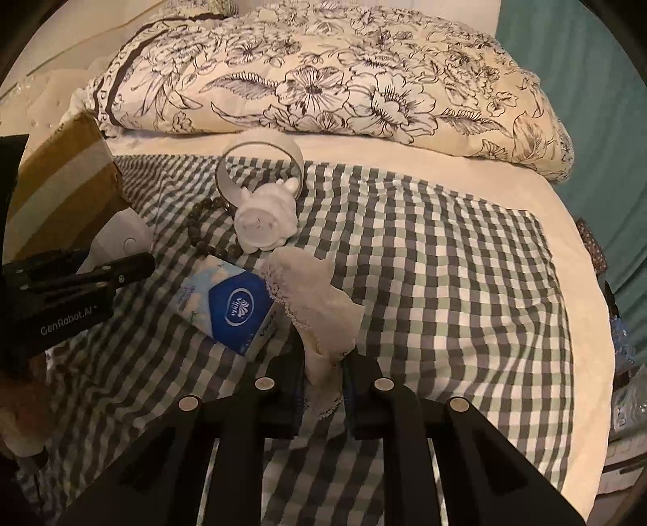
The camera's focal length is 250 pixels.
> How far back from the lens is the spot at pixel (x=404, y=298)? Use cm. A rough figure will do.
About 17 centimeters.
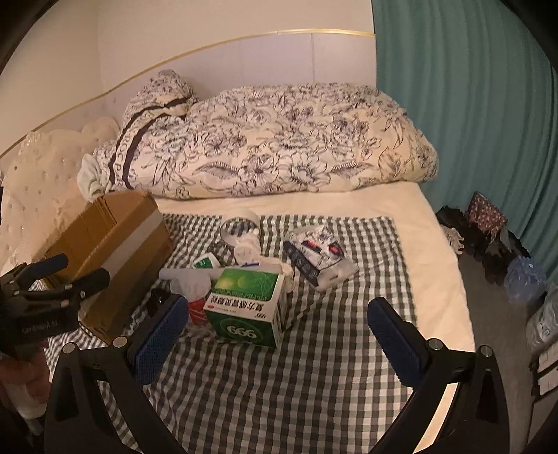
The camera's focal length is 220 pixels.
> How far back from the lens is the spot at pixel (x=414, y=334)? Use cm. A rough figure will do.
About 7 centimeters.
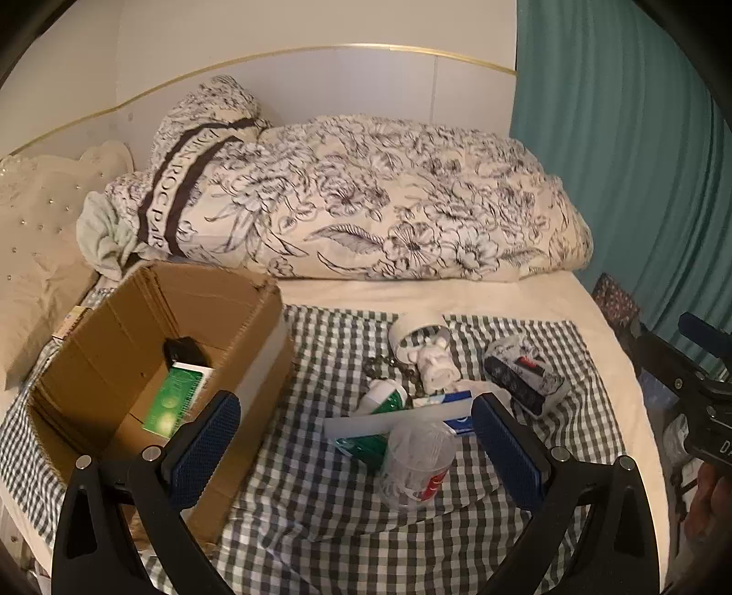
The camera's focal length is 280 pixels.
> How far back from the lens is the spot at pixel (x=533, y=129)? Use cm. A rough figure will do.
About 83 centimeters.
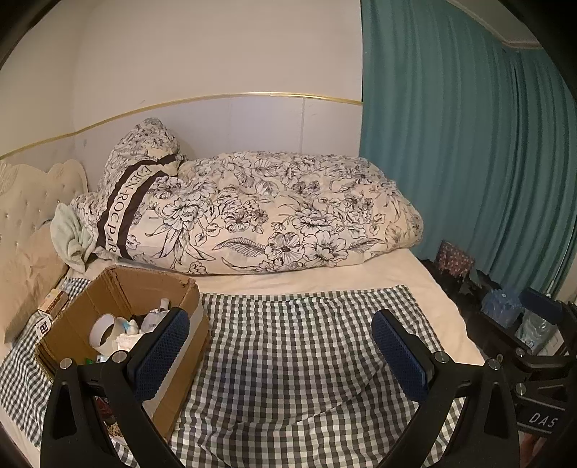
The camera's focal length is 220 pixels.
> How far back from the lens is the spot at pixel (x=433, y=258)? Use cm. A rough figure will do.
About 158 centimeters.
